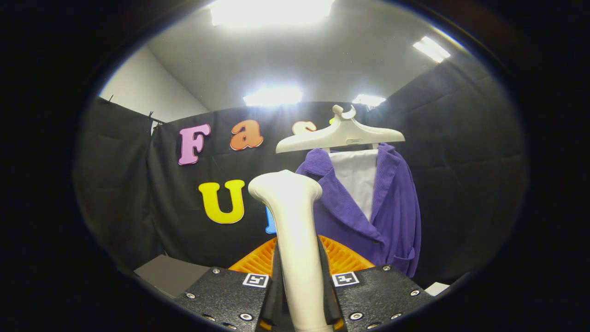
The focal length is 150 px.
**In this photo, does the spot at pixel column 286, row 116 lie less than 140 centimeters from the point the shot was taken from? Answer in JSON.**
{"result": true}

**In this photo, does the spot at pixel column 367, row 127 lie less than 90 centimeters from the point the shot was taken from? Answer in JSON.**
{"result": true}

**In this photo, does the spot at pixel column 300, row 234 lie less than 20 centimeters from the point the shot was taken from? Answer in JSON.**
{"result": true}

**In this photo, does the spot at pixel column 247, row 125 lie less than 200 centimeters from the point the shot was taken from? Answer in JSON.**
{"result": true}

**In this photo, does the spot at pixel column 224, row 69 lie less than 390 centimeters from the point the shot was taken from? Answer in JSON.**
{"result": true}

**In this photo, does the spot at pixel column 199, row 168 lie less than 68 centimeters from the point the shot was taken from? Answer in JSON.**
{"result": false}

